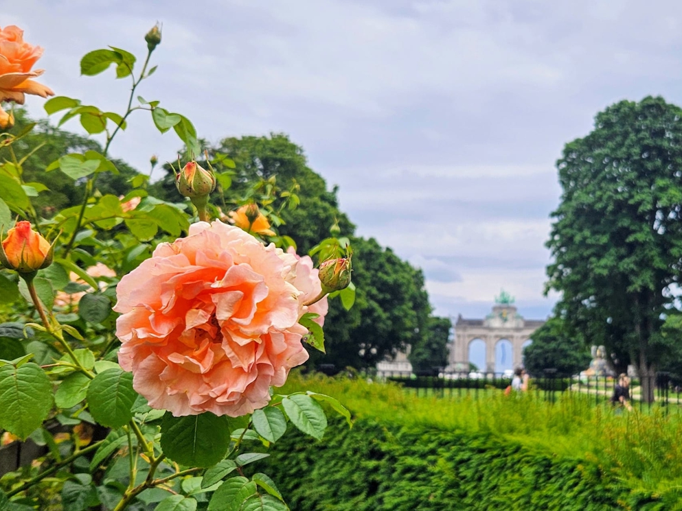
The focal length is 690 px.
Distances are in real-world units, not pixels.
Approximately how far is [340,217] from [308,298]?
25.5 metres

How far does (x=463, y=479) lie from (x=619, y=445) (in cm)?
108

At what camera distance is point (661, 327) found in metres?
27.4

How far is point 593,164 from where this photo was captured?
28.8 m

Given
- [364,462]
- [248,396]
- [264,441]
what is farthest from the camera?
[364,462]

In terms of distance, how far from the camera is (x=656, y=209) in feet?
91.5

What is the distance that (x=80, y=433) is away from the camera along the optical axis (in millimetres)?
2684

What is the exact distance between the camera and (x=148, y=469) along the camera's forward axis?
168cm

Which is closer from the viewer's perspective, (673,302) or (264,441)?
(264,441)

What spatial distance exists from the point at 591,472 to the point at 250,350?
2662 millimetres

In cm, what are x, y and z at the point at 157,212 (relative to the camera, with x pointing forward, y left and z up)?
(164, 44, 10)

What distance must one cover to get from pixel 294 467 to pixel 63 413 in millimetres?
3660

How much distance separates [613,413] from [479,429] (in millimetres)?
800

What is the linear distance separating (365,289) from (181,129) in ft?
90.8

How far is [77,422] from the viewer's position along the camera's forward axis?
1.91m

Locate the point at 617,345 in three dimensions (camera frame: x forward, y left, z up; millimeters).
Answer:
(28280, -11213, -3658)

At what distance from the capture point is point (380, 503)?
14.3ft

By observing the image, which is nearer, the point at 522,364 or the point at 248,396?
the point at 248,396

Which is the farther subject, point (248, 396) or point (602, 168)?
point (602, 168)

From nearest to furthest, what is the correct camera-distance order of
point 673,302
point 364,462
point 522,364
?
point 364,462 < point 673,302 < point 522,364

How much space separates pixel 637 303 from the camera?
89.7 ft

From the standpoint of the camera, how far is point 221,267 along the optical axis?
0.86 meters

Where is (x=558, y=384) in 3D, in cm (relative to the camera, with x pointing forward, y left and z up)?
(2732, -854, -509)
